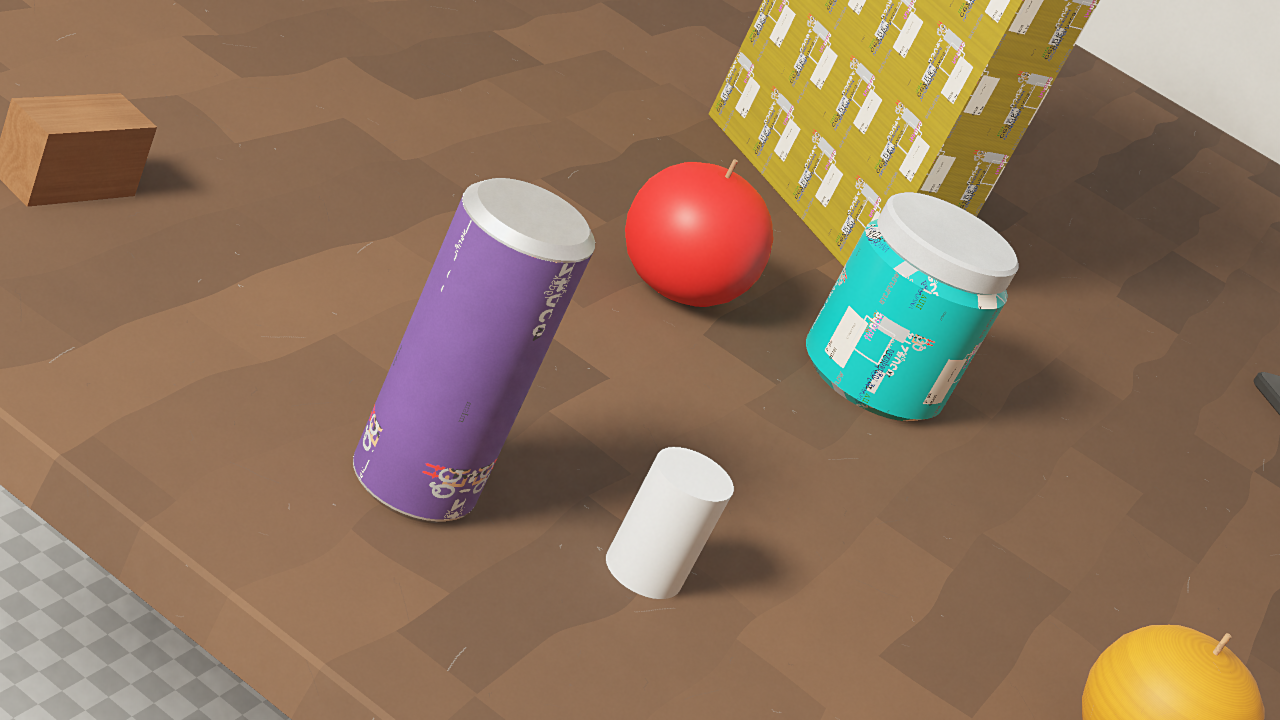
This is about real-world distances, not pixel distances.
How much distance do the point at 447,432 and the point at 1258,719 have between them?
0.351 metres

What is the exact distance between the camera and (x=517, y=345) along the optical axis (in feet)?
2.354

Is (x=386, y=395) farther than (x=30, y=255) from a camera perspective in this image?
No

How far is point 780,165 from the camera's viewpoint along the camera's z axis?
1.199m

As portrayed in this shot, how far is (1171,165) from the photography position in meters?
1.612

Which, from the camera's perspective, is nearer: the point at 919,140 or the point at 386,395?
the point at 386,395

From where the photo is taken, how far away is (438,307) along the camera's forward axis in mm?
717

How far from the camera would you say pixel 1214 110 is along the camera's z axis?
177.6 cm

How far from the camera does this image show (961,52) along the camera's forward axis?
107.6 cm

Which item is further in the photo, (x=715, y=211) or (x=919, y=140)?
(x=919, y=140)

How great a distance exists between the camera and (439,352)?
720mm

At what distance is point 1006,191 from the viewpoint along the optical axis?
1.383 m

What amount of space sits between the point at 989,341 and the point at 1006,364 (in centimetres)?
2.4

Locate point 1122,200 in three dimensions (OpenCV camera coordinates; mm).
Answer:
(372, -123, 1477)

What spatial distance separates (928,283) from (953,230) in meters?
0.042

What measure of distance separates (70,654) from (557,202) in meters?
0.979

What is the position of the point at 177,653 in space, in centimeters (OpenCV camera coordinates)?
(-38.8, 24.6, 160.9)
